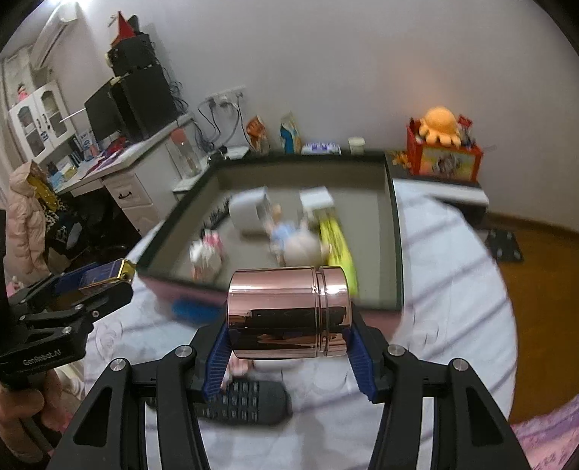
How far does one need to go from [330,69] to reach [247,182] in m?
0.843

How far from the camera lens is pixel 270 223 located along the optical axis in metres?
0.289

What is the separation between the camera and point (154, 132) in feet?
3.125

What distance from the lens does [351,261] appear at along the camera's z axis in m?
0.231

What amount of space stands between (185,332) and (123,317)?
4.54 inches

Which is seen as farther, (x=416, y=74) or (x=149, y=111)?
(x=149, y=111)

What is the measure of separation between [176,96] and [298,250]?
4.441 ft

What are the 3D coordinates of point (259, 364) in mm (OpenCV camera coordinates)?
(-28, 117, 189)

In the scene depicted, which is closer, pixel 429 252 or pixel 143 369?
pixel 143 369

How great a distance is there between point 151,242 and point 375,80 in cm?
106.1

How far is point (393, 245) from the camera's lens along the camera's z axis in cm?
21.3

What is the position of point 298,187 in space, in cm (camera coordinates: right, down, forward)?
(1.5, -7.4, 36.2)

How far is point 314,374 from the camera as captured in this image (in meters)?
0.174

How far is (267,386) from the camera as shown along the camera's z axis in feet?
0.538

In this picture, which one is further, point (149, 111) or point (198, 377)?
point (149, 111)

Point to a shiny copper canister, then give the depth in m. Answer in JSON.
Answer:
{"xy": [289, 311], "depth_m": 0.090}

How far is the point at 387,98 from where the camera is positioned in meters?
0.866

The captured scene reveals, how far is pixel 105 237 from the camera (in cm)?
135.0
